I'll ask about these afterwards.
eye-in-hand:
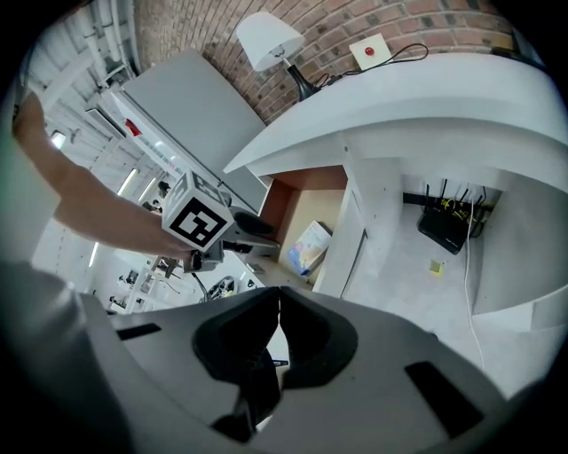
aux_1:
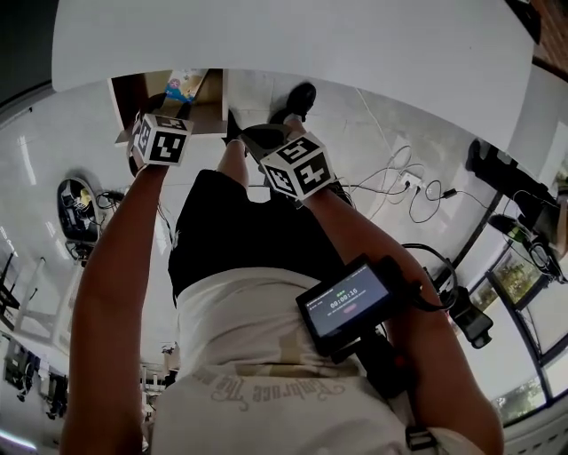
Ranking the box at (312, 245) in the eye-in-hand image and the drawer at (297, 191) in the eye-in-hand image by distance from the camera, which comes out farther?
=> The drawer.
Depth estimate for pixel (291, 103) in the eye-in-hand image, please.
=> 61.9 centimeters.
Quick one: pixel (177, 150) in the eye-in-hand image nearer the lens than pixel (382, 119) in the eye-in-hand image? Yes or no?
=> No.
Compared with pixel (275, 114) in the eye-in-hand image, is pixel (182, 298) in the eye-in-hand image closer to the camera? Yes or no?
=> No.
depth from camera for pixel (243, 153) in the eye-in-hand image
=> 35.1 centimeters.
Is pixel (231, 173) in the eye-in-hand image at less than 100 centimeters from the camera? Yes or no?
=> Yes.
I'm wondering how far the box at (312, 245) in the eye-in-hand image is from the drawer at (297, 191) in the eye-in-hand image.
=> 23.1 centimeters.
